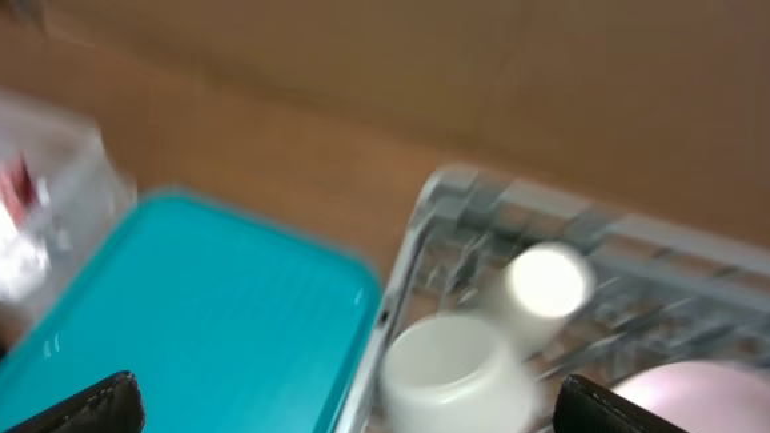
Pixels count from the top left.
Which side of the fingers is the large teal tray located at (192, 320) on, and how far over?
Best guess: 16 cm left.
Is the fingertip distance to the pink plate located at (710, 401) shorter than 10 cm?
No.
Along the approach direction, how far is the white cup located at (549, 283) past the fingertips?
That'd be 21 cm.
How far should I advance the hand so its fingertips are level with the upturned white bowl located at (457, 388)?
Around 14 cm to go.
